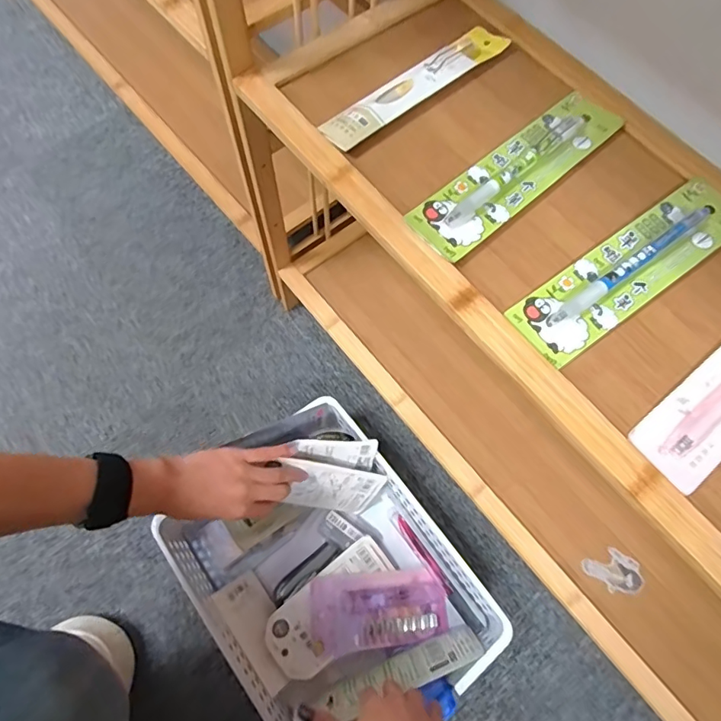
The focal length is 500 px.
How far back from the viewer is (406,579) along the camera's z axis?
59.8 centimetres

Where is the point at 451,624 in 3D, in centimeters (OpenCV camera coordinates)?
(10.9, 31.5, 59.8)

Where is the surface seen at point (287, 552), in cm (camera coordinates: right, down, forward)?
(-8.9, 23.5, 61.4)

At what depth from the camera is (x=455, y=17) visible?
16.52 inches

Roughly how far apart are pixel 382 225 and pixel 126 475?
12.00 inches

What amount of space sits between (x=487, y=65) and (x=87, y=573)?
0.69 metres

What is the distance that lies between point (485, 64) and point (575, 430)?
11.60 inches

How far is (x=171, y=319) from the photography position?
73.1cm

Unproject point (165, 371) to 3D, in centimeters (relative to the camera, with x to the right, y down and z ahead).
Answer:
(-27.4, 1.5, 70.2)

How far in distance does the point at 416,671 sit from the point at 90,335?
60.7cm

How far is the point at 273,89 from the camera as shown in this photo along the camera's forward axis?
1.245ft

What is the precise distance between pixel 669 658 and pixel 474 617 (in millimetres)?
191

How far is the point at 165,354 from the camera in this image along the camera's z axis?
70.8 centimetres

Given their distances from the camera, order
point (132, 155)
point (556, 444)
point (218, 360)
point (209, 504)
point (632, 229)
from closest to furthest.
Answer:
point (632, 229), point (209, 504), point (556, 444), point (218, 360), point (132, 155)

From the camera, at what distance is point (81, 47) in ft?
2.43

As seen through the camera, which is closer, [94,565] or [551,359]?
[551,359]

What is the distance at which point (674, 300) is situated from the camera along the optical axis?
32.9cm

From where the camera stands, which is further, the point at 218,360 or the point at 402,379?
the point at 218,360

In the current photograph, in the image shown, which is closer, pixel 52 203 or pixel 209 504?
pixel 209 504

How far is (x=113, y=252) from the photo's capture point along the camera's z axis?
0.77 metres

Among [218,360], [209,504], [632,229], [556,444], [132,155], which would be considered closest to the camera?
[632,229]

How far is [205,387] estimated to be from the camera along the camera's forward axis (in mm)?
700

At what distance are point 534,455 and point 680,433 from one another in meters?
0.28
